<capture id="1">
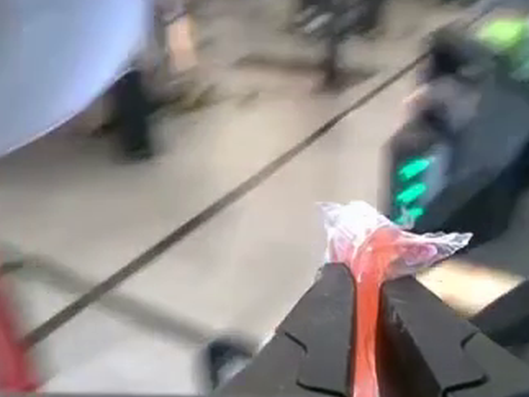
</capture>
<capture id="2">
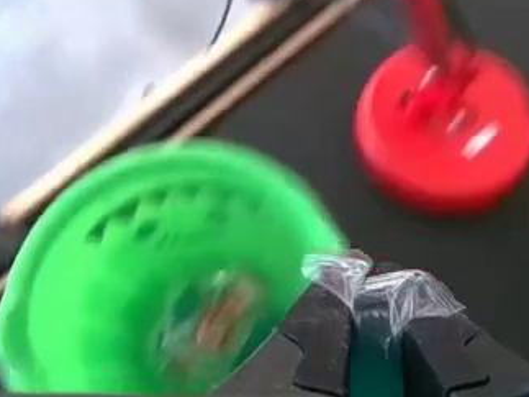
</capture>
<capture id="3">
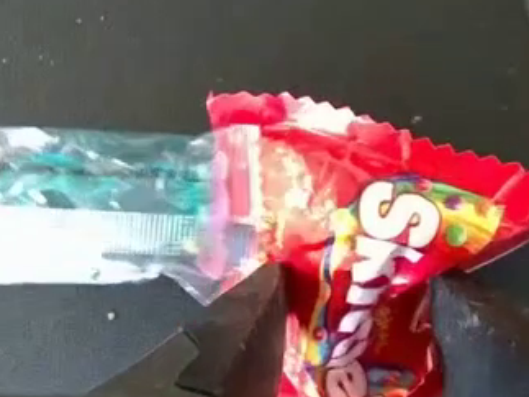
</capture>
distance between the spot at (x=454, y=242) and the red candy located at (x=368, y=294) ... 2 cm.
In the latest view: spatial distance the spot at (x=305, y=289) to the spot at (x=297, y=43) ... 5 cm.
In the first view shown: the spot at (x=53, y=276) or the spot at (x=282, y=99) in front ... The spot at (x=53, y=276).
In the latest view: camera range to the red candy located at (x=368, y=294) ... 10 cm.
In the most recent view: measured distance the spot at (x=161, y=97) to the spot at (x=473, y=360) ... 8 cm.
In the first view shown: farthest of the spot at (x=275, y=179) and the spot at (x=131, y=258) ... The spot at (x=275, y=179).
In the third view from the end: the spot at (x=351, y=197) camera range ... 287 cm.
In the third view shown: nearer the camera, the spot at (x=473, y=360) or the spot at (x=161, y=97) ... The spot at (x=473, y=360).
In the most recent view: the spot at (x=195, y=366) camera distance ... 6 cm.
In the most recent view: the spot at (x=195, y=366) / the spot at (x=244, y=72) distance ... 7 cm.
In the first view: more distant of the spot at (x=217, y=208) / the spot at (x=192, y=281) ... The spot at (x=217, y=208).
